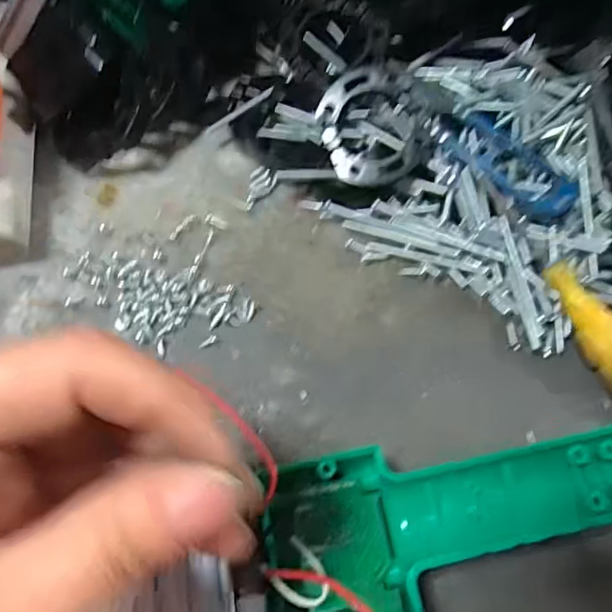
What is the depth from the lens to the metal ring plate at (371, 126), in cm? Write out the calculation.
Opposite edges: (371, 64), (371, 187)
Actual span parallel to the image plane ≈ 6.3 cm
Apparent span = 187 - 64 = 123 px
Focal length ≈ 520 px
Depth = focal length × actual span / apparent span = 520 × 6.3 / 123 = 26.6 cm
